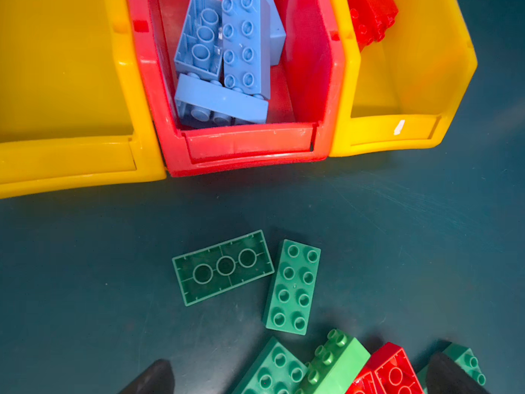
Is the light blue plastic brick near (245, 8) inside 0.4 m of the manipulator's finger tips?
Yes.

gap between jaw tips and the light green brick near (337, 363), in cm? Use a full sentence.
From the end effector fingertips to the light green brick near (337, 363) it is 10.4 cm.

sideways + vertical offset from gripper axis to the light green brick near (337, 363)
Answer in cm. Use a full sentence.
The sideways and vertical offset from the gripper's axis to the light green brick near (337, 363) is 3.1 cm to the right and 8.2 cm down.

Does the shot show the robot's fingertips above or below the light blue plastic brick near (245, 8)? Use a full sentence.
In the shot, the robot's fingertips are below the light blue plastic brick near (245, 8).

